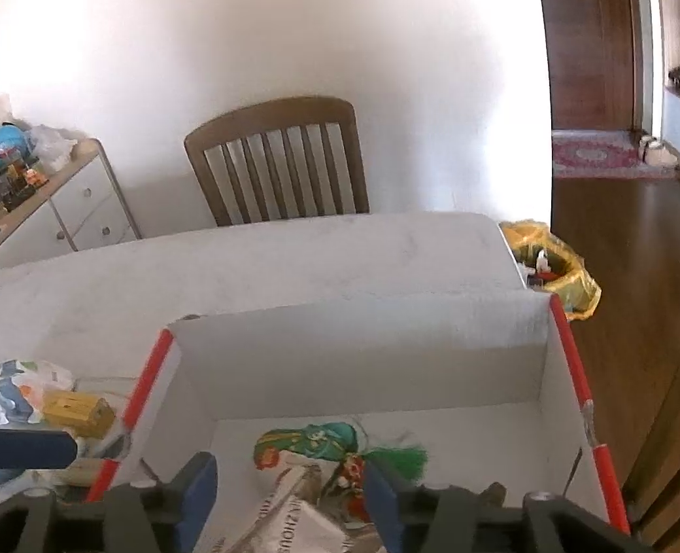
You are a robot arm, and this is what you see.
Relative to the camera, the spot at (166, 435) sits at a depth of 31.3cm.
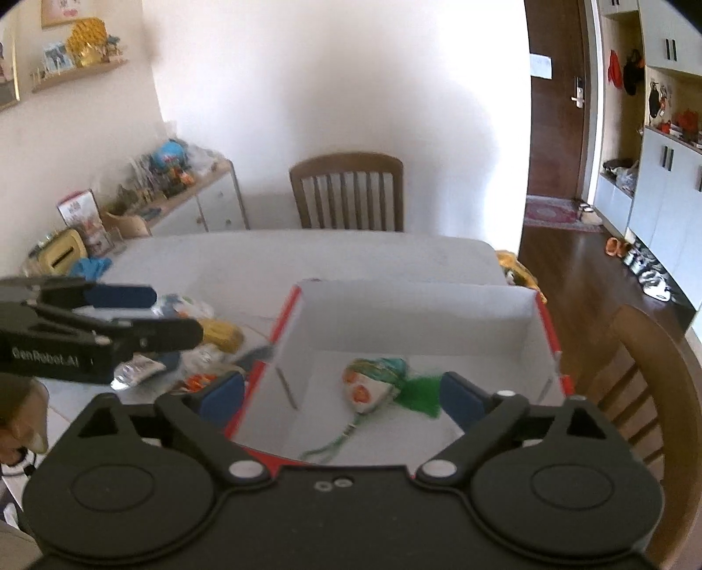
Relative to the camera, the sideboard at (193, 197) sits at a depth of 112.2cm.
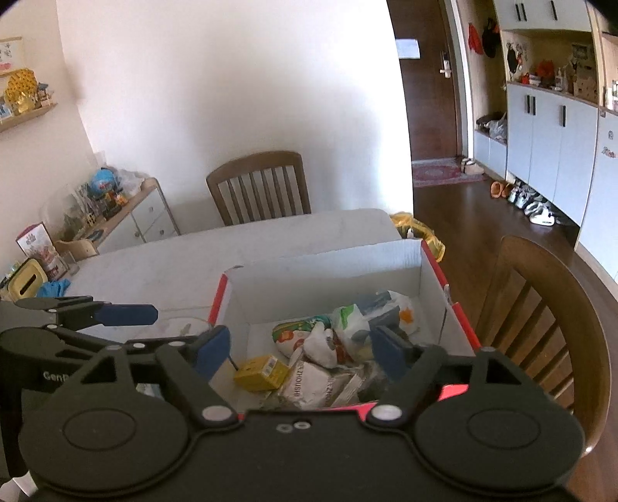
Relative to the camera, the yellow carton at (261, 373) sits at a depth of 29.8cm.
